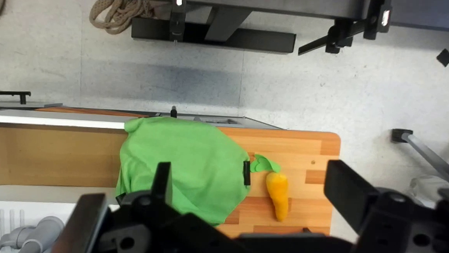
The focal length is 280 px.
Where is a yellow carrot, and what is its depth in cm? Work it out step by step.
Position in the image: (279, 194)
Opposite edges: (270, 198), (288, 194)
Apparent size = √((288 - 270)² + (198 - 194)²) = 18 px
Physical size ≈ 3.5 cm
Depth = focal length × physical size / apparent size = 280 × 3.5 / 18 = 54.4 cm
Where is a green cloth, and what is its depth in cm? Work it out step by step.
Position in the image: (194, 159)
Opposite edges: (120, 148), (250, 186)
Apparent size = √((250 - 120)² + (186 - 148)²) = 135 px
Physical size ≈ 26.9 cm
Depth = focal length × physical size / apparent size = 280 × 26.9 / 135 = 55.8 cm
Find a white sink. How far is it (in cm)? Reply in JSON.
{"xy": [47, 120], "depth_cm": 54.8}
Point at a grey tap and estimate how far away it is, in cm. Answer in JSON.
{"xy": [50, 229], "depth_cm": 54.3}
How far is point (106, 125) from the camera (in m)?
0.55
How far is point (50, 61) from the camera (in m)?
1.07
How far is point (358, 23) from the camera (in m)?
0.40
